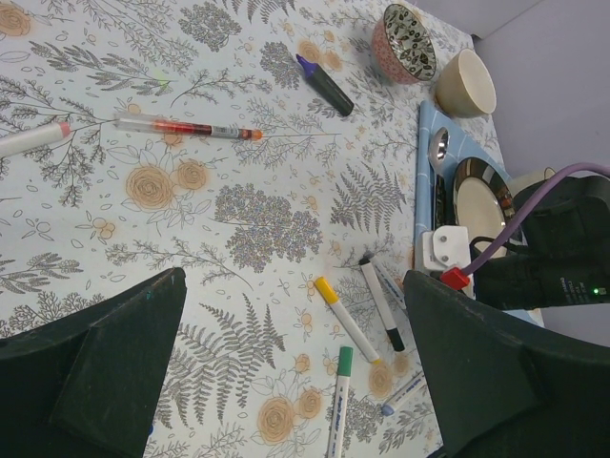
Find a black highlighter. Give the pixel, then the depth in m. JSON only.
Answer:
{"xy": [324, 83], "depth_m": 0.463}

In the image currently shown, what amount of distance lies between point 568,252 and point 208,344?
323 mm

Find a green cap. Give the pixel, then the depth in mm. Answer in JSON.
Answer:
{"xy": [345, 359], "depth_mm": 398}

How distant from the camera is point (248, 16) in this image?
429 mm

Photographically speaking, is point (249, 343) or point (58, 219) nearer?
point (58, 219)

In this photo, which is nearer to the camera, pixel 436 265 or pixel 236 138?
pixel 436 265

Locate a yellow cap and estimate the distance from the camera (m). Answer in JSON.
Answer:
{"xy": [326, 288], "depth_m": 0.402}

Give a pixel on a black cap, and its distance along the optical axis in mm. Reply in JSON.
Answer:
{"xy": [395, 339], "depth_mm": 449}

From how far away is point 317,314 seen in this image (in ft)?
1.304

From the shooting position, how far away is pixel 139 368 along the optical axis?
10.9 centimetres

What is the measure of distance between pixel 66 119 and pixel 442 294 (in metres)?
0.306

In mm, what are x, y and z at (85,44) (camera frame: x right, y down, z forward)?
(-179, -158, 311)

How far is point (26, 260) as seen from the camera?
0.840ft

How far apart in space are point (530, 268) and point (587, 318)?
505 mm

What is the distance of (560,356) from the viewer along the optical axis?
0.216ft

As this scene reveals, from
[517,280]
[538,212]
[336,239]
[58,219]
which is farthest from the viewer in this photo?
[336,239]

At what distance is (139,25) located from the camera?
34.5cm

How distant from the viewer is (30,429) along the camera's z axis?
66 mm

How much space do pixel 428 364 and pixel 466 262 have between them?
9.80 inches

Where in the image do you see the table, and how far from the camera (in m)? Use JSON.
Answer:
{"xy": [295, 381], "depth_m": 0.365}

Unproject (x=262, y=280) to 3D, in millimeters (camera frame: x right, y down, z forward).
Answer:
(-34, 46, 367)

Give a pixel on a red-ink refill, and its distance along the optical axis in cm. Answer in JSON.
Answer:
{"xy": [186, 127], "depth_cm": 34.1}

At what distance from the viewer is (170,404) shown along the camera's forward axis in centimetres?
29.2
